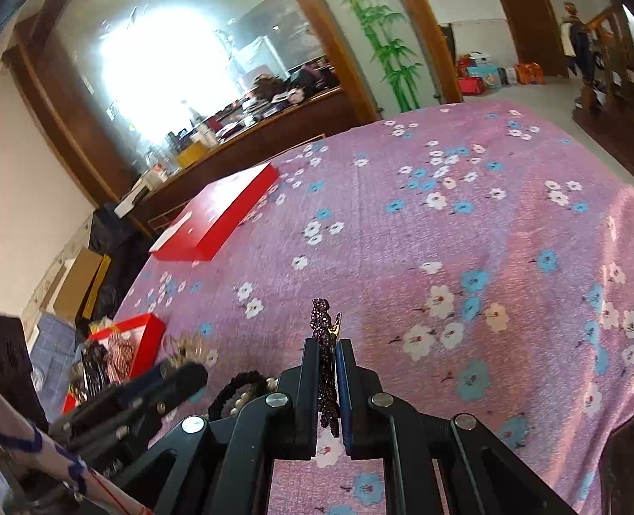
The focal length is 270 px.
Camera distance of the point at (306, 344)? 4.4 in
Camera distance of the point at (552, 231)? 6.8 in
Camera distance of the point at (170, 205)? 39.2 in
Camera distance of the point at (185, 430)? 2.3 in
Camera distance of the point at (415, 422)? 2.5 in
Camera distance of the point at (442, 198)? 10.6 in
